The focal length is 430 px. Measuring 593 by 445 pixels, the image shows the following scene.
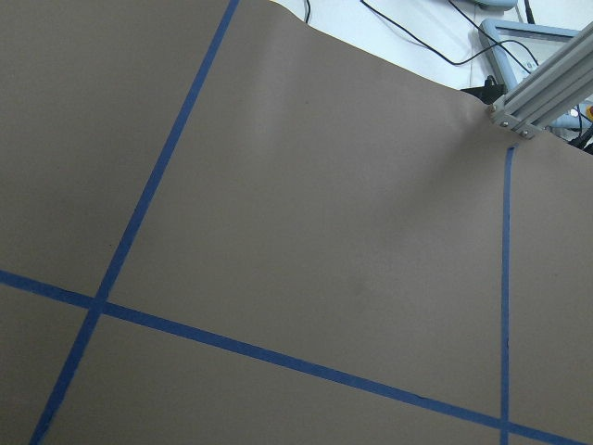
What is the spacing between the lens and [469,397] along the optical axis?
1.399 ft

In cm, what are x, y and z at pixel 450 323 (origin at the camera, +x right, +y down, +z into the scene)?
(16.1, 10.2, 45.0)

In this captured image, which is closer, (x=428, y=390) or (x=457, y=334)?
(x=428, y=390)

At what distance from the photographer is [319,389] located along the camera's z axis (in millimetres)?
384

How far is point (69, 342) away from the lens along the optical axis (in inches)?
13.32

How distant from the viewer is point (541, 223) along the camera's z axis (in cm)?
54.3

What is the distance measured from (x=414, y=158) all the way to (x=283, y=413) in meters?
0.322

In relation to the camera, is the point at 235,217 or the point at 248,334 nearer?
the point at 248,334

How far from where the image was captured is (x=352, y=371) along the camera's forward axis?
0.400 metres

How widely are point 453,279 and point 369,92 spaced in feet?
0.807

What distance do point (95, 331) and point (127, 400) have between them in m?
0.061

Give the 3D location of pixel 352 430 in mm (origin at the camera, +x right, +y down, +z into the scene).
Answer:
(49, 181, 380)

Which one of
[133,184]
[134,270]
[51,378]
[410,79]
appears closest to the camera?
[51,378]

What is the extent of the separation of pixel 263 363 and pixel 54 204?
229mm

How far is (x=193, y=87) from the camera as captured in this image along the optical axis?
0.459 metres

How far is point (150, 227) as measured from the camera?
1.283 ft

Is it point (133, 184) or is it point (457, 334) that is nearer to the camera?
point (133, 184)

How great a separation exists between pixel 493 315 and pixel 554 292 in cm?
10.0

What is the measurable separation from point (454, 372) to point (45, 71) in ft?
1.633

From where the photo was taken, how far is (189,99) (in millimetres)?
452

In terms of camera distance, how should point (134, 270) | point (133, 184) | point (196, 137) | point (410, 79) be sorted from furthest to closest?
point (410, 79)
point (196, 137)
point (133, 184)
point (134, 270)

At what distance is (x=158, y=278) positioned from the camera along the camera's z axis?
0.377 m

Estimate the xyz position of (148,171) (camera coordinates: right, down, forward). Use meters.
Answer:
(-0.141, -0.051, 0.410)
